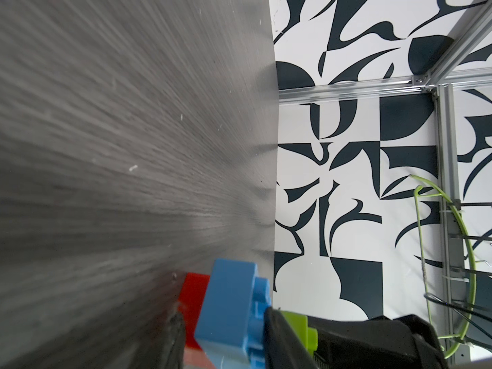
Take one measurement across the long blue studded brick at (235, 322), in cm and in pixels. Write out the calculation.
Physical size ≈ 2.4 cm
Edge pixels: (198, 320), (263, 325)
Size in pixels = √((263 − 198)² + (325 − 320)²) = 65 px
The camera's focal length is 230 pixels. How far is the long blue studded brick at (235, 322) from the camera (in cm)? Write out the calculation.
Distance = focal length × physical size ÷ size in pixels = 230 × 2.4 ÷ 65 = 8.5 cm
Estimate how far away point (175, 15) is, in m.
0.099
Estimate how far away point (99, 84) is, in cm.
6.2
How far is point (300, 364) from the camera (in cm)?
6.4
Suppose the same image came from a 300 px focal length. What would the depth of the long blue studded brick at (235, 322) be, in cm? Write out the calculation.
Distance = focal length × physical size ÷ size in pixels = 300 × 2.4 ÷ 65 = 11.1 cm
